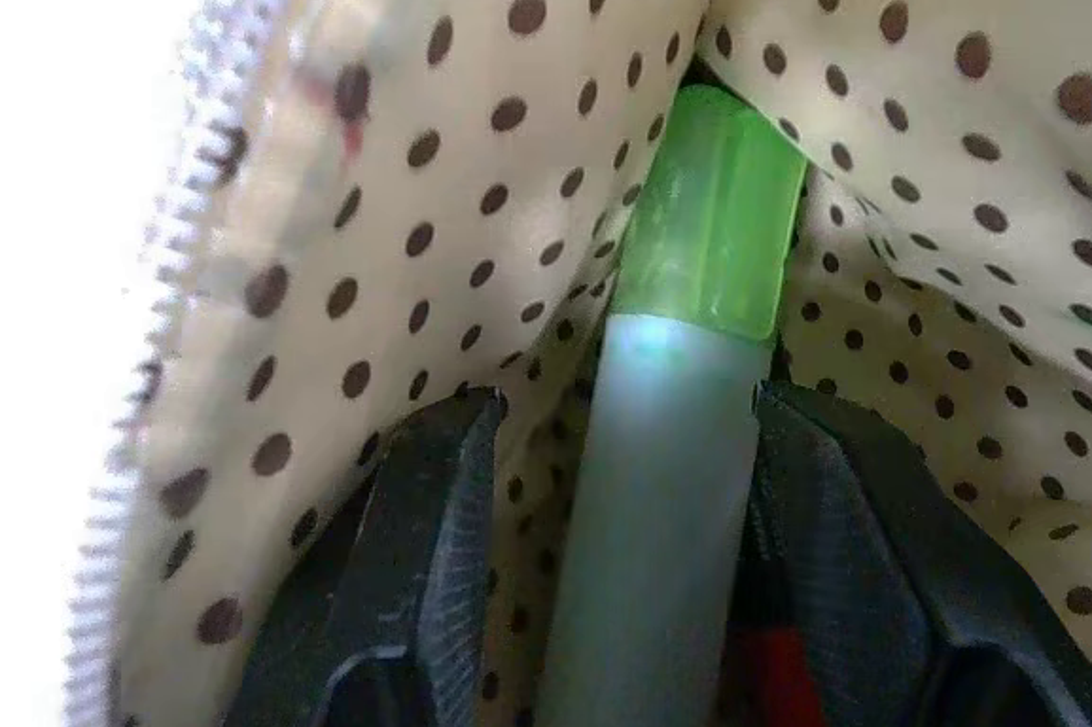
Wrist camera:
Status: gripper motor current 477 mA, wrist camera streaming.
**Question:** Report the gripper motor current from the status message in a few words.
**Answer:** 477 mA

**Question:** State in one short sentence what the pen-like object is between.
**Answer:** The pen-like object is between the two black gripper jaws.

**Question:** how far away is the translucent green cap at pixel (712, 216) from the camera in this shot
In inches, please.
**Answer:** 4.5 inches

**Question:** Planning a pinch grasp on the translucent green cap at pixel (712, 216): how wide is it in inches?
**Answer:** 1.0 inches

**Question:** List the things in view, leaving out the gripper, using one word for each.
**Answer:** marker, cap, lining, zipper

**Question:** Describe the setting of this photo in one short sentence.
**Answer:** It is the inside of a fabric pouch or bag with a cream lining and dark polka dots.

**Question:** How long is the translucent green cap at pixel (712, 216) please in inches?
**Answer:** 1.4 inches

